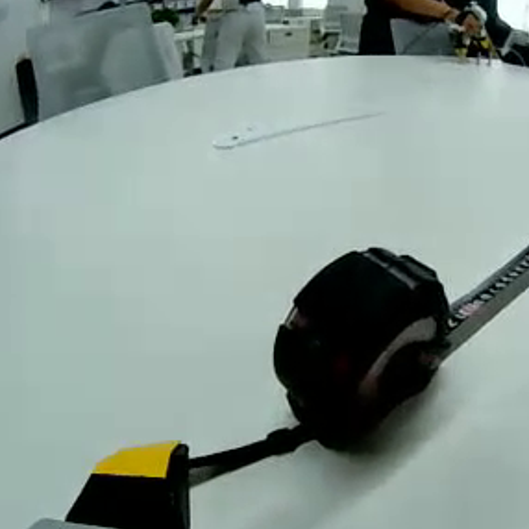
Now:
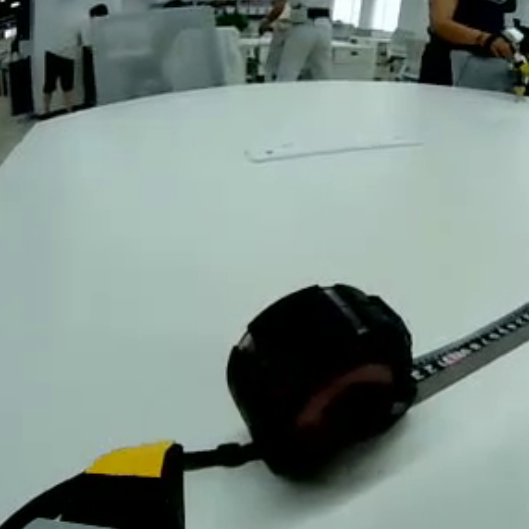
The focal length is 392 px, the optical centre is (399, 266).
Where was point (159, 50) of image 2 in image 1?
[96, 56]
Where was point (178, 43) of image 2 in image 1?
[115, 46]
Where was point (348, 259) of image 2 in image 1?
[340, 231]
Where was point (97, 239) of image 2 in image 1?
[74, 251]
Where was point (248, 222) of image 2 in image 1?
[230, 209]
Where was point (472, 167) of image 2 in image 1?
[435, 130]
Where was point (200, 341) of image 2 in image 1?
[211, 335]
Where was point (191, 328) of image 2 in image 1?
[198, 323]
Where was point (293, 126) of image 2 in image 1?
[249, 110]
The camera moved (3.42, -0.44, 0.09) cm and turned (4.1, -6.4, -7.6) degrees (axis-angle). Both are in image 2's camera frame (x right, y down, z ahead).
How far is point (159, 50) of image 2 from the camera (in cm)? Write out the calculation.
Same point in image 1: (96, 56)
Lens distortion: too large to triangulate
Depth by eye ≈ 88.7 cm
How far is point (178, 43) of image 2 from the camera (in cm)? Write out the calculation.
Same point in image 1: (115, 46)
Lens distortion: too large to triangulate
Depth by eye ≈ 92.1 cm
